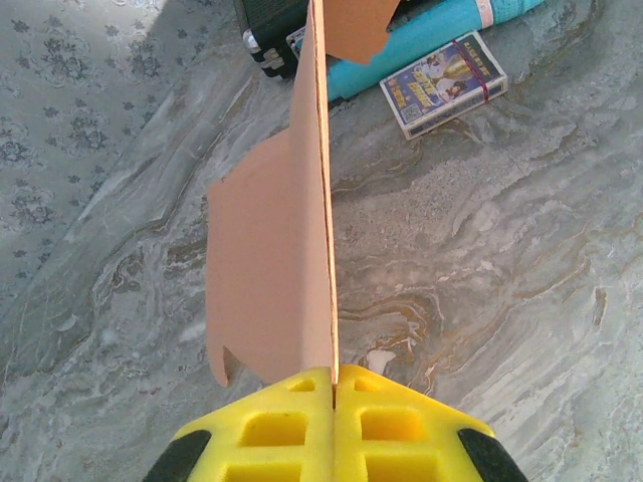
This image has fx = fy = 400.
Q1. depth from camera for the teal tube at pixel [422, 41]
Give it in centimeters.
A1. 33.4

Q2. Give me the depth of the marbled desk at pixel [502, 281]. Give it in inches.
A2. 10.8

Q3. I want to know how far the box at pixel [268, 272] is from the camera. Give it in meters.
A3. 0.334

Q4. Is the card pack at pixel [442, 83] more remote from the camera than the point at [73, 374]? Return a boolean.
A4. False

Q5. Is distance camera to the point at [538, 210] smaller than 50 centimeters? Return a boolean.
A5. True

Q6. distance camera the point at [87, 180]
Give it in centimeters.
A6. 50.9

